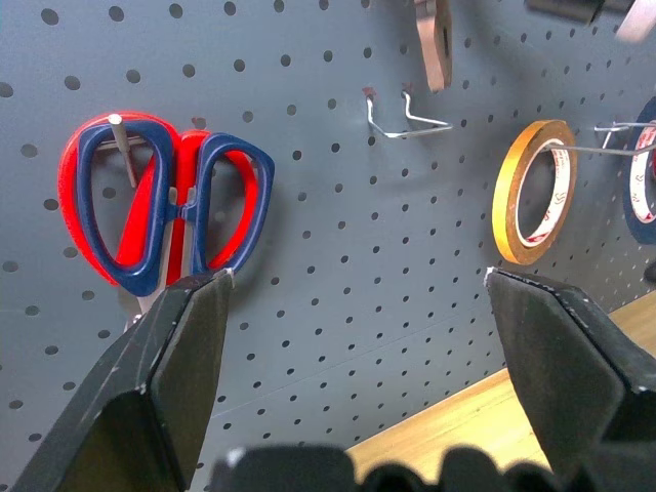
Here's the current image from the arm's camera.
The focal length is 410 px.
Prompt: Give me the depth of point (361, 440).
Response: about 34.5 cm

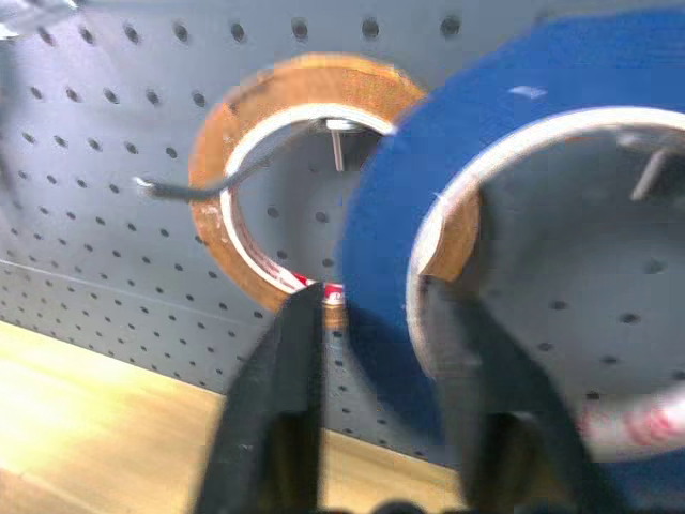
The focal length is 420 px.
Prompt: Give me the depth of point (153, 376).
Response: about 33.8 cm

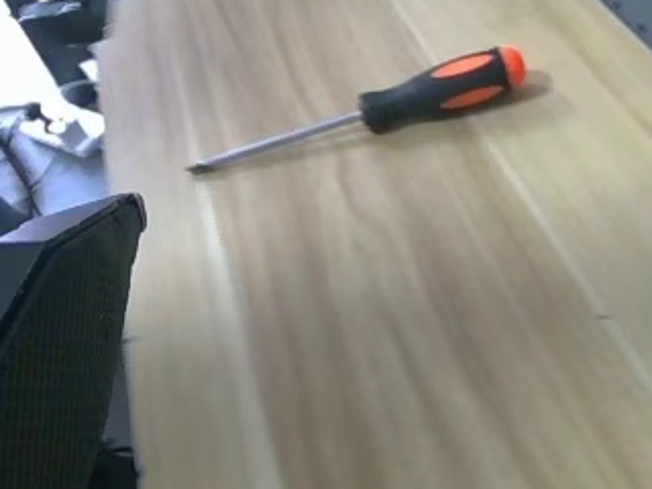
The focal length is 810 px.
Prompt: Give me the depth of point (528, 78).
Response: about 40.7 cm

